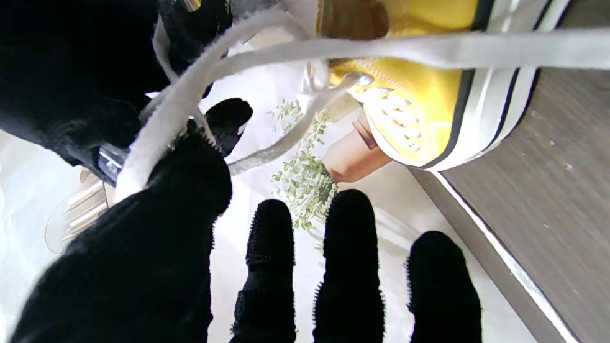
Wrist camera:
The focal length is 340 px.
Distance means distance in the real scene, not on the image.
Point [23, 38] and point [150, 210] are 0.10 m apart.
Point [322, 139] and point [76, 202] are 0.55 m apart.
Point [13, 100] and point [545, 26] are 0.17 m apart.
